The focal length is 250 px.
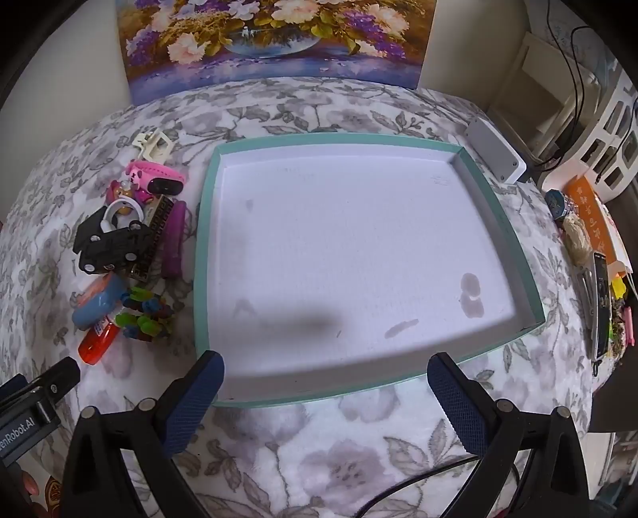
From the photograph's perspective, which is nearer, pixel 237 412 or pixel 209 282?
pixel 237 412

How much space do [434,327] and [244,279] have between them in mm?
159

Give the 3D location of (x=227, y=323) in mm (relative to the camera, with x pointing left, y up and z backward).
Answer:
(72, -32, -174)

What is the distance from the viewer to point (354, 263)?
0.200 meters

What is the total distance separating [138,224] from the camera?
161 mm

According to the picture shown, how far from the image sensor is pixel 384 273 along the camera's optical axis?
0.652 feet

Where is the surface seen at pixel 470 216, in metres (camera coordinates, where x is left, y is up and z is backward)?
(-0.166, 0.072, -0.234)

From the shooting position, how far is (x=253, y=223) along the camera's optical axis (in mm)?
206

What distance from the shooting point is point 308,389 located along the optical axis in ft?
0.532

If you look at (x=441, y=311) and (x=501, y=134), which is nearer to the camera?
(x=441, y=311)

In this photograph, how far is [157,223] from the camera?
18.5 cm

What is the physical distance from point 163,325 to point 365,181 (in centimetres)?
22.8

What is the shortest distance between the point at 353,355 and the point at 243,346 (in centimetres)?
8.1

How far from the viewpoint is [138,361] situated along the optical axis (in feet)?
0.508

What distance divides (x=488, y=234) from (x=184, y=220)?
319 mm

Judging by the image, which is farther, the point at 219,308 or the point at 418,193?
the point at 418,193

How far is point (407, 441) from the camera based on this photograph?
0.151m

